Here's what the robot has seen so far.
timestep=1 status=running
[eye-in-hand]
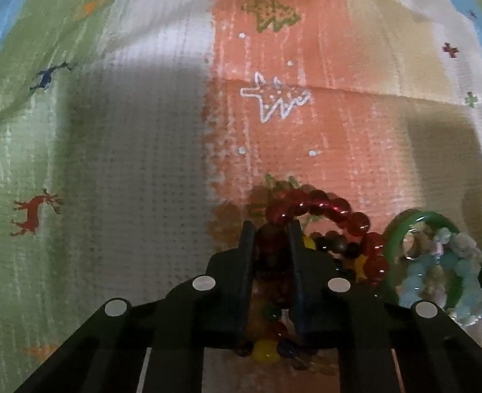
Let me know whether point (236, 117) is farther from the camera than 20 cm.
No.

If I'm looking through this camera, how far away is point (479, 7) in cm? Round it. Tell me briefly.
From the lens, point (479, 7) is about 26 cm away.

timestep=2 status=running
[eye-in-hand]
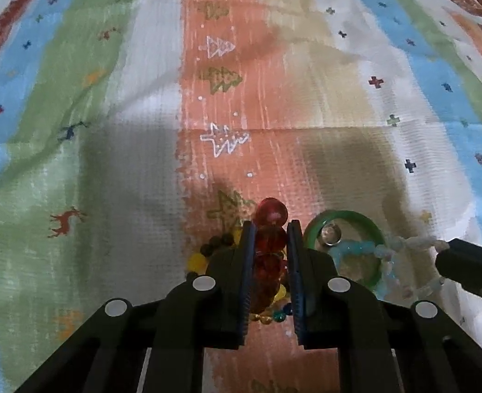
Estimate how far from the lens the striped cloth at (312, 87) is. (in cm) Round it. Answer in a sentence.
The camera's distance to the striped cloth at (312, 87) comes out to 29 cm.

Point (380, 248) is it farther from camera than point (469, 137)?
No.

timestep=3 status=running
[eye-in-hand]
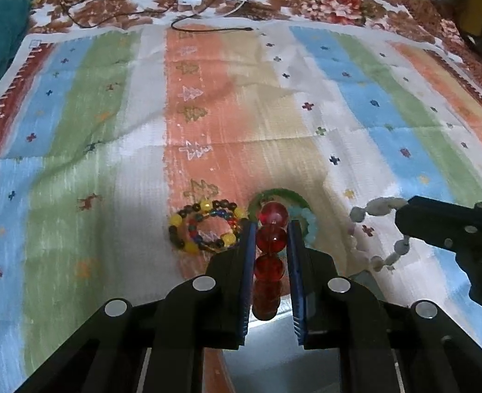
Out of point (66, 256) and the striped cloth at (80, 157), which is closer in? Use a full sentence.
Between point (66, 256) and the striped cloth at (80, 157), the one more in the foreground is point (66, 256).

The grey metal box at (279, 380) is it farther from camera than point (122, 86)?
No.

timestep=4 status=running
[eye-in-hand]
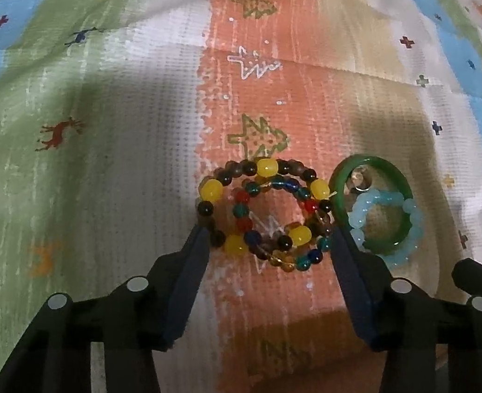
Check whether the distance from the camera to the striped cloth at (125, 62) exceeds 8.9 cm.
Yes.

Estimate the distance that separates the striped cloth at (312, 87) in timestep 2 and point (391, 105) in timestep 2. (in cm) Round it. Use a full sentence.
The direct distance between the striped cloth at (312, 87) in timestep 2 and point (391, 105) in timestep 2 works out to 10 cm.

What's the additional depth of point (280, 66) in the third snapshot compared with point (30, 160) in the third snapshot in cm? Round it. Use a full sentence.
The range offset of point (280, 66) in the third snapshot beyond point (30, 160) in the third snapshot is 19 cm.

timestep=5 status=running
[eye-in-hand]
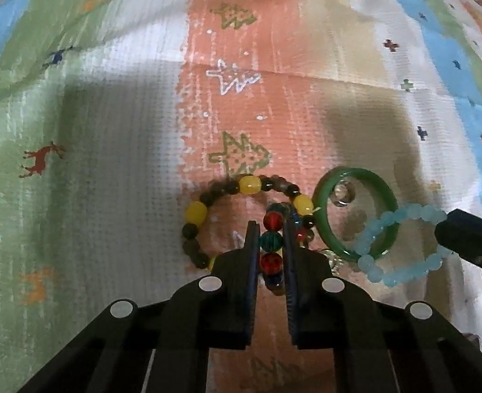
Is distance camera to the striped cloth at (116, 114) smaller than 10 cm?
No.

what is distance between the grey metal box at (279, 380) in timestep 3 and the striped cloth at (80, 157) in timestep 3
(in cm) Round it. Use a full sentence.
The grey metal box at (279, 380) in timestep 3 and the striped cloth at (80, 157) in timestep 3 are 35 cm apart.

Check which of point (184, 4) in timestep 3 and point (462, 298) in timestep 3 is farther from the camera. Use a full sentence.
Of the pair point (184, 4) in timestep 3 and point (462, 298) in timestep 3, the one farther out is point (184, 4) in timestep 3.

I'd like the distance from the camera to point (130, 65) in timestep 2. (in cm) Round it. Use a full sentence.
The camera is separated from point (130, 65) in timestep 2 by 27 cm.

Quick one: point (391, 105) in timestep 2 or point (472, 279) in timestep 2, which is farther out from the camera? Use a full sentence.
When point (472, 279) in timestep 2 and point (391, 105) in timestep 2 are compared by camera distance, the farther is point (391, 105) in timestep 2.

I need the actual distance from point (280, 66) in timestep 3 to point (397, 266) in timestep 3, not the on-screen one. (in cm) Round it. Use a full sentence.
Point (397, 266) in timestep 3 lies at a distance from point (280, 66) in timestep 3 of about 43 cm.

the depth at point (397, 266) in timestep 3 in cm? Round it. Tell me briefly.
Point (397, 266) in timestep 3 sits 29 cm from the camera.

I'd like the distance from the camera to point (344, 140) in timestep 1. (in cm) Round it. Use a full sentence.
The camera sees point (344, 140) in timestep 1 at a depth of 16 cm.

